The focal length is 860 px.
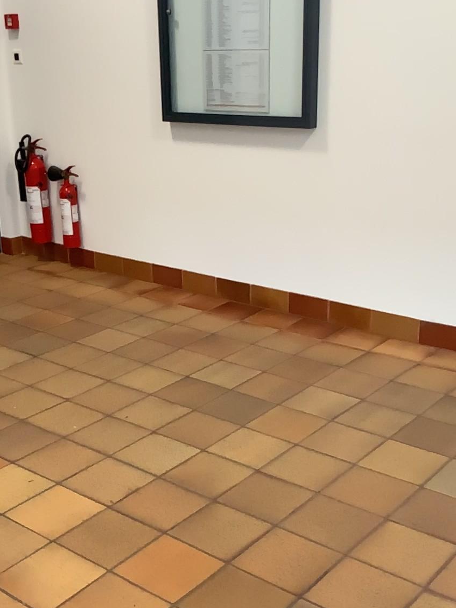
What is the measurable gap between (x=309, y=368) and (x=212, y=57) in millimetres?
1759

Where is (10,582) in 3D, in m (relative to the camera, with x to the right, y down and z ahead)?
(-0.62, 0.80, 2.41)

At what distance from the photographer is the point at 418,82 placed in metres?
3.90

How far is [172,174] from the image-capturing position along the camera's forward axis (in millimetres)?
4915

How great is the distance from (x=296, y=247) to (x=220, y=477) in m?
1.85

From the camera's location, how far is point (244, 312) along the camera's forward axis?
15.2ft

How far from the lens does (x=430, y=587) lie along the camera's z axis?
2.40m

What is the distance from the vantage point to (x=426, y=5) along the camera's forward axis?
3789 millimetres

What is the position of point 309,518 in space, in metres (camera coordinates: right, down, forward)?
(0.26, 0.68, 2.74)

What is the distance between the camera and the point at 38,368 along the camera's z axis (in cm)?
390

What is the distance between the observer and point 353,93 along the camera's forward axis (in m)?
4.11

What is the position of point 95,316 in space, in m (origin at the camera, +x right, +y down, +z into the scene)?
(-0.71, 0.07, 4.59)

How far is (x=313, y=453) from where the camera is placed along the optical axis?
3158 mm

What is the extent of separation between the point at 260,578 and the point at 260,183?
2.57 m

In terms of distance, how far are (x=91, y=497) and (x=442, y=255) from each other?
2.09 meters

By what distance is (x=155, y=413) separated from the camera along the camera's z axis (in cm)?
347
